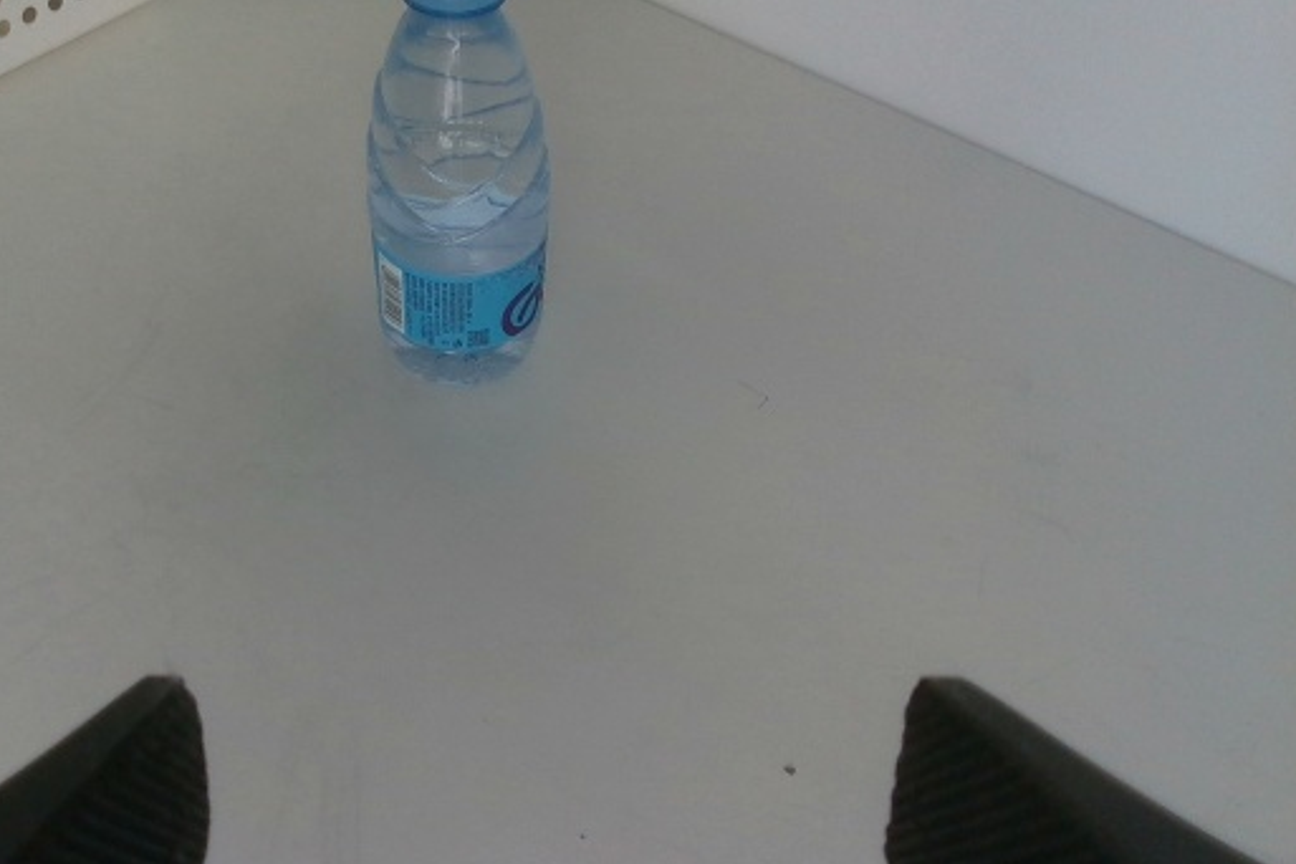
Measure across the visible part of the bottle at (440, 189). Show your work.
Actual size: about 6.1 cm
Endpoints: (370, 189), (546, 189)
Size in pixels = 546 - 370 = 176 px
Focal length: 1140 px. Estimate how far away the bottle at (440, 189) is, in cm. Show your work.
Depth = focal length * actual size / size in pixels = 1140 * 6.1 / 176 = 39.5 cm
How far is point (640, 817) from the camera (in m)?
0.350
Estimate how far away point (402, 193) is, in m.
0.385
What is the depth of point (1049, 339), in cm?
47.7
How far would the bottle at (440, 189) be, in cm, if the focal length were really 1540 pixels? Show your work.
Depth = focal length * actual size / size in pixels = 1540 * 6.1 / 176 = 53.4 cm
